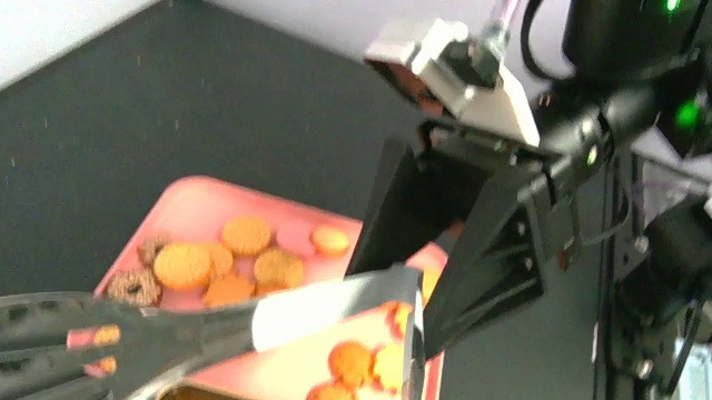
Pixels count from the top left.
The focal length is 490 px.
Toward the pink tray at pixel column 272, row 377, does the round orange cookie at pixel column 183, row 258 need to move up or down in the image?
down

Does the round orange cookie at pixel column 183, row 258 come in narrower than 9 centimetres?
yes

